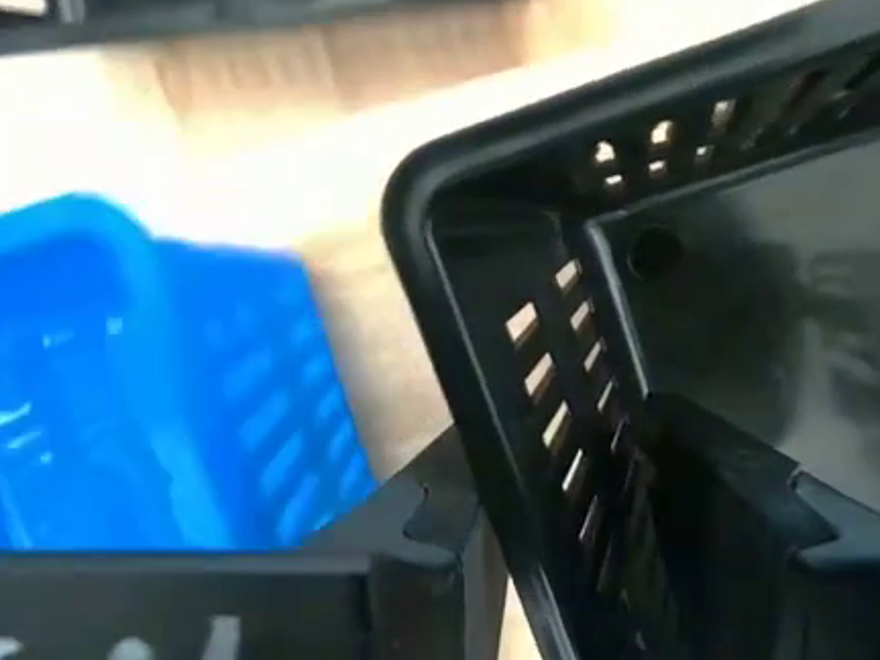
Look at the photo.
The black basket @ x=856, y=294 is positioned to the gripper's right.
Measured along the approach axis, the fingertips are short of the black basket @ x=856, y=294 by 0.8in.
